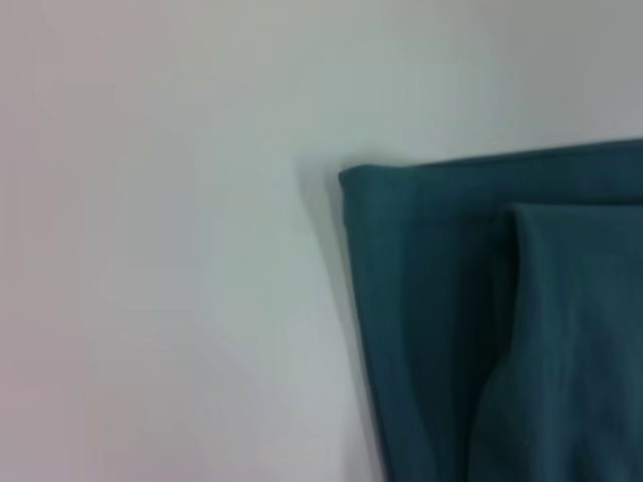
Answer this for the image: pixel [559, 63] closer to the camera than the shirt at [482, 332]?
No

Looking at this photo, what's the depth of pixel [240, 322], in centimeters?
20.3 centimeters

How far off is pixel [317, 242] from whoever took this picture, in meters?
0.216 meters

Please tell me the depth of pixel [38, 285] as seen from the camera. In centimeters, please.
19.3 centimeters

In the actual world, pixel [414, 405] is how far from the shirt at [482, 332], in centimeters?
3.6 centimeters

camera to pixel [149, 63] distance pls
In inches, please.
8.6 inches

